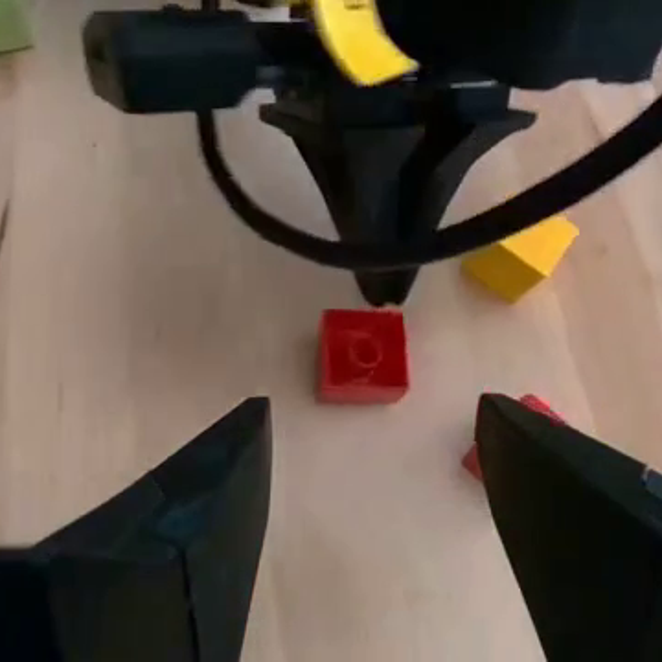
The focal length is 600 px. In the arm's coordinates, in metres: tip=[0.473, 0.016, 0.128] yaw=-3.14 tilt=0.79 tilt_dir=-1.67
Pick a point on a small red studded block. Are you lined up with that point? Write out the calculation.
Small red studded block: at (361, 333)
Spot straight below the gripper: (307, 519)
Gap right in the picture ≈ 0.019 m
Gap up in the picture ≈ 0.065 m
Picture right, in the arm's axes = (cos(yaw), sin(yaw)) = (cos(-3.14), sin(-3.14)) = (-1.000, -0.002)
Picture up, in the arm's axes = (-sin(yaw), cos(yaw)) = (0.002, -1.000)
Move = gap right · picture right + gap up · picture up = 0.019 · (-1.000, -0.002) + 0.065 · (0.002, -1.000) = (-0.019, -0.065) m
Goal = tip + move = (0.473, 0.016) + (-0.019, -0.065) = (0.454, -0.049) m
Length of the move = √((-0.019)² + (-0.065)²) = 0.068 m
Lined up (within 0.02 m)? 0.068 ≥ 0.02, so no
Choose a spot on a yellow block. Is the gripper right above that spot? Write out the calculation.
Yellow block: at (512, 265)
Spot straight below the gripper: (307, 519)
Gap right in the picture ≈ 0.083 m
Gap up in the picture ≈ 0.099 m
Picture right, in the arm's axes = (cos(yaw), sin(yaw)) = (cos(-3.14), sin(-3.14)) = (-1.000, -0.002)
Picture up, in the arm's axes = (-sin(yaw), cos(yaw)) = (0.002, -1.000)
Move = gap right · picture right + gap up · picture up = 0.083 · (-1.000, -0.002) + 0.099 · (0.002, -1.000) = (-0.083, -0.099) m
Goal = tip + move = (0.473, 0.016) + (-0.083, -0.099) = (0.390, -0.083) m
Length of the move = √((-0.083)² + (-0.099)²) = 0.129 m
Lined up (within 0.02 m)? 0.129 ≥ 0.02, so no
